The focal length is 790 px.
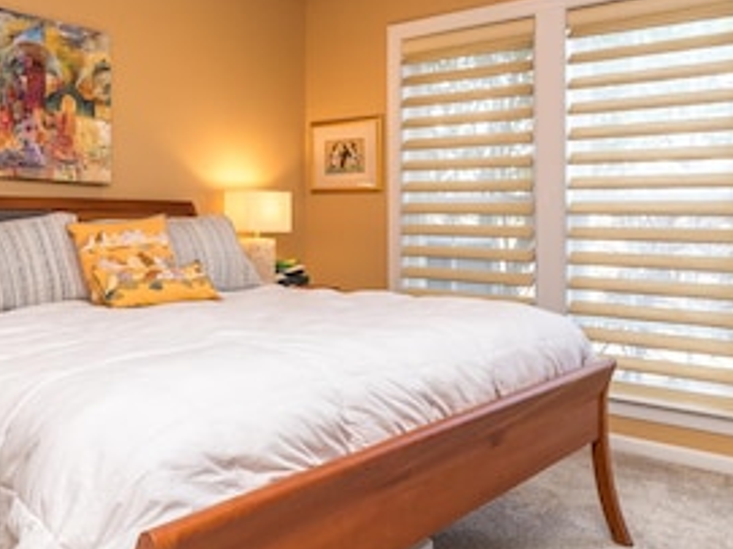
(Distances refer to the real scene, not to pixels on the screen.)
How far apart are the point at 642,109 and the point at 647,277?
2.55 ft

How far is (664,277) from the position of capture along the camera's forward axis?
3795mm

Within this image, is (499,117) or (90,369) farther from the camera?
(499,117)

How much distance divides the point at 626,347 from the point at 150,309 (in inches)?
91.8

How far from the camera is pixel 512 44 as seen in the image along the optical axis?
13.5 ft

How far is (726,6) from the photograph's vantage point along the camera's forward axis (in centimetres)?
352

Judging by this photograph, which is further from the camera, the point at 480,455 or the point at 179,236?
the point at 179,236

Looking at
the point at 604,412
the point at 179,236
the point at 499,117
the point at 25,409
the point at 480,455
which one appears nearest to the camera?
the point at 25,409

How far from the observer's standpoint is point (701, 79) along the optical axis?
3.63 m

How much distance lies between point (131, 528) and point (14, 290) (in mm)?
1707

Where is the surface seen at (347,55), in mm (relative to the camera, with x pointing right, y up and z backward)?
(-131, 1356, -4757)

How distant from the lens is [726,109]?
11.8 ft

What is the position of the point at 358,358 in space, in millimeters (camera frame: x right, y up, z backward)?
(-29, -193, -1912)

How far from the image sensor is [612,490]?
280cm

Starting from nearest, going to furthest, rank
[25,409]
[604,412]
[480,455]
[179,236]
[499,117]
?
1. [25,409]
2. [480,455]
3. [604,412]
4. [179,236]
5. [499,117]

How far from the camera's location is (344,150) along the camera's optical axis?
4.79m

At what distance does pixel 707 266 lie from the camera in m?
3.64

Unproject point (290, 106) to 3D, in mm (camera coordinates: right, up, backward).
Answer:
(-488, 1058, -4831)

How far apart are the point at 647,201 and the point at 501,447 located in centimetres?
197

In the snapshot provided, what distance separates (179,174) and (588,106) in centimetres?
210

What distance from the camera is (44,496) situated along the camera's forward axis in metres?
1.32

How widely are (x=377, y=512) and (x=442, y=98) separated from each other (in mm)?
2993

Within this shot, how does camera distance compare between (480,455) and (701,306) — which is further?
(701,306)
